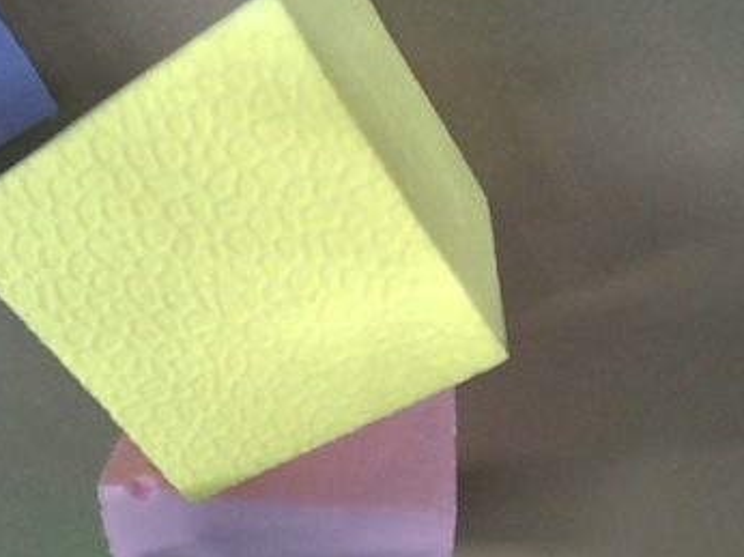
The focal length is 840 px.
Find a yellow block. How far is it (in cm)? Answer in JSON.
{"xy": [246, 248], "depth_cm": 11.3}
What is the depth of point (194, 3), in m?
0.159
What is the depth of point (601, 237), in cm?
17.9
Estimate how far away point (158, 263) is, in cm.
11.5
